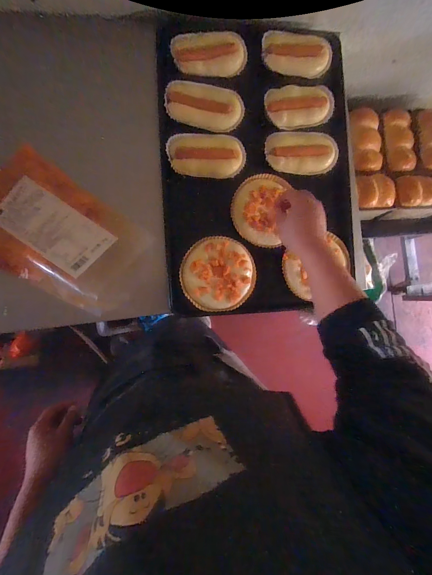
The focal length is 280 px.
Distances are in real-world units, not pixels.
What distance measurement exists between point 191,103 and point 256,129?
0.946ft

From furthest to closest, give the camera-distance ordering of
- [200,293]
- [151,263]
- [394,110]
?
[394,110] > [151,263] > [200,293]

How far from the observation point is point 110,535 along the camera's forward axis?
7.75 inches

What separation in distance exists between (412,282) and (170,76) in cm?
158.1

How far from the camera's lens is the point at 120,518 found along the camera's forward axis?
20.3 centimetres

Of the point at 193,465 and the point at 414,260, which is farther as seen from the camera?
the point at 414,260

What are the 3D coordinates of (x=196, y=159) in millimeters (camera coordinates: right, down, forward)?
(-39, -258, 564)

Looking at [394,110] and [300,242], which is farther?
[394,110]

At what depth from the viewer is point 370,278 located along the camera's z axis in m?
1.114

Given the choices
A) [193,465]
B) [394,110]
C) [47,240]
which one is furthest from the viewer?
[394,110]

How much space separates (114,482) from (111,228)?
470 millimetres

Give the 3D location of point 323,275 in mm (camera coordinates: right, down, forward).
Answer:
(173, -19, 453)

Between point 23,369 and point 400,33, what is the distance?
1.487 metres

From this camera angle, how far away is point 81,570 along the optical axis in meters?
0.188

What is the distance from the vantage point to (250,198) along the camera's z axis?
577 mm

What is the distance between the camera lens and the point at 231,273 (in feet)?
1.845

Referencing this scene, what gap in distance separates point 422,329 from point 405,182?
115.2cm

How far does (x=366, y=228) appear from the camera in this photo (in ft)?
3.773

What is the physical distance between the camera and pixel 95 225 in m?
0.475

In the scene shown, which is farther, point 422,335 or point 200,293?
point 422,335

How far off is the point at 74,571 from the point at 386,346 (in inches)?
14.86

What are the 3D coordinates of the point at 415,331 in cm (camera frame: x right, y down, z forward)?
(117.5, 25.8, 165.7)

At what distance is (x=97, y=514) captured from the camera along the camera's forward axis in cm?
21.9
